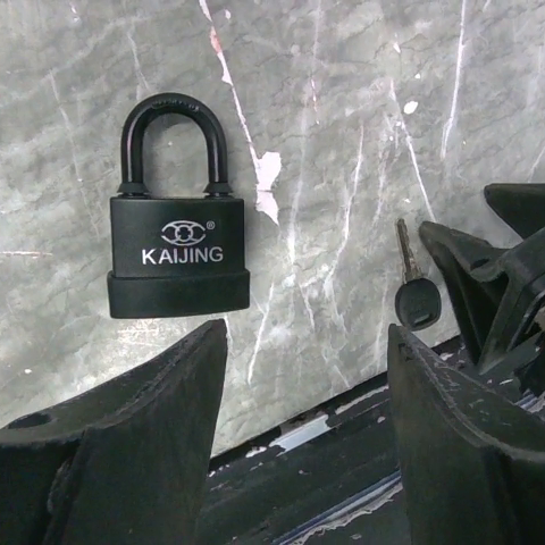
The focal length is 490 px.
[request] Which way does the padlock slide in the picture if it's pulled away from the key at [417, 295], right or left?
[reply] left
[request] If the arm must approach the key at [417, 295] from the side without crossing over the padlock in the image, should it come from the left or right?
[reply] right
